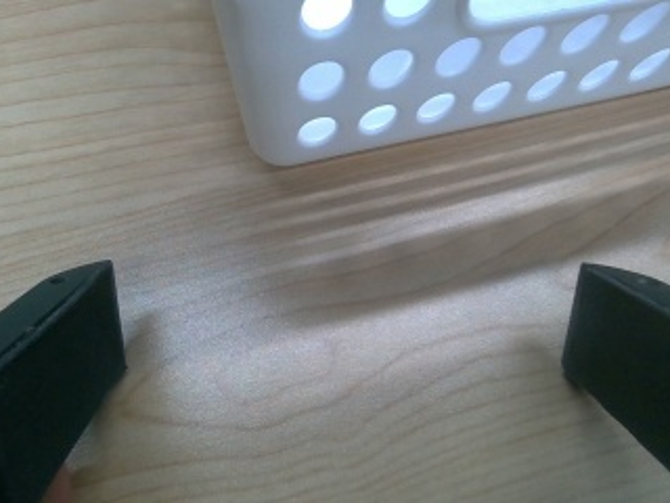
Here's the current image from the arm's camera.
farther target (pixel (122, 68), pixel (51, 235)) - Pixel (122, 68)
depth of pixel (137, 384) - 10.0 centimetres
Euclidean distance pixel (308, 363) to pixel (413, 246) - 4.1 centimetres
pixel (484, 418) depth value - 10.2 centimetres
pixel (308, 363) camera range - 10.5 centimetres
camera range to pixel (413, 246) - 12.0 centimetres
